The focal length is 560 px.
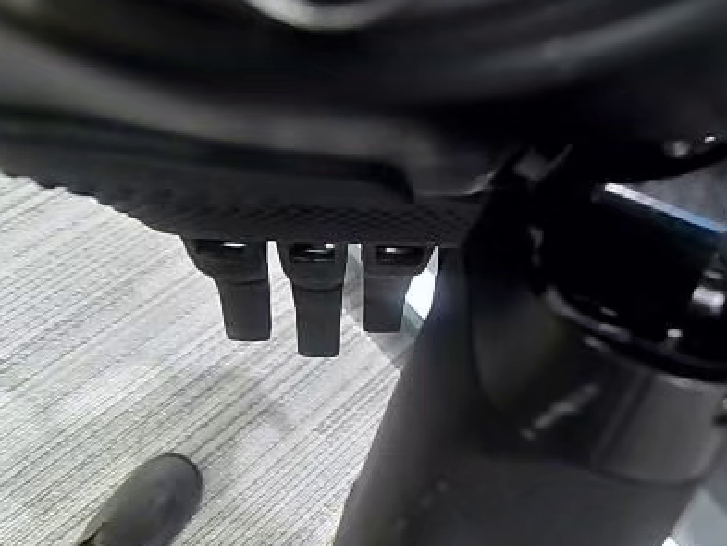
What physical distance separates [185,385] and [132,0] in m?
0.605

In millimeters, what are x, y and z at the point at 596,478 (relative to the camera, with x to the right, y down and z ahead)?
(25, 22, 57)

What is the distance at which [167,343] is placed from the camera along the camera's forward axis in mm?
621

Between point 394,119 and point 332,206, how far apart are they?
0.063 ft

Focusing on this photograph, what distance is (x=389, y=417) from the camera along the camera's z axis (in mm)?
77

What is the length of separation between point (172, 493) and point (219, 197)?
1.693 ft

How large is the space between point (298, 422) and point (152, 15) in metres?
0.601

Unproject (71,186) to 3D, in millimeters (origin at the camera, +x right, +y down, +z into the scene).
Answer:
(-33, -9, 65)

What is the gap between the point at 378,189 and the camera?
6.2 cm

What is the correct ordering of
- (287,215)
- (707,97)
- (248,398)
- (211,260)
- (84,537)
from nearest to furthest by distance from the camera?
(707,97)
(287,215)
(211,260)
(84,537)
(248,398)

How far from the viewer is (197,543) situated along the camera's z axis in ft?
1.786

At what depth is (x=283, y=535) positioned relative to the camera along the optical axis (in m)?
0.563

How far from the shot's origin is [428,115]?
0.053 meters

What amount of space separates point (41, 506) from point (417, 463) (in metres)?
0.604

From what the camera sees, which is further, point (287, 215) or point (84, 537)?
point (84, 537)

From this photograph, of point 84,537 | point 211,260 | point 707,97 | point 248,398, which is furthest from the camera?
point 248,398

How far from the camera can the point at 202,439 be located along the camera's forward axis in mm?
586

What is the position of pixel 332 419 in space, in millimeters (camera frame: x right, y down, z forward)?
(-38, 169, 625)

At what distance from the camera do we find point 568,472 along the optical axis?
0.058 meters

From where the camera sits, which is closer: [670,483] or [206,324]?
[670,483]

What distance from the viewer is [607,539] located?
0.197 feet

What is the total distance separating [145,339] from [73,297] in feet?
0.297

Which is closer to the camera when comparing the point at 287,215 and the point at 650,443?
the point at 650,443
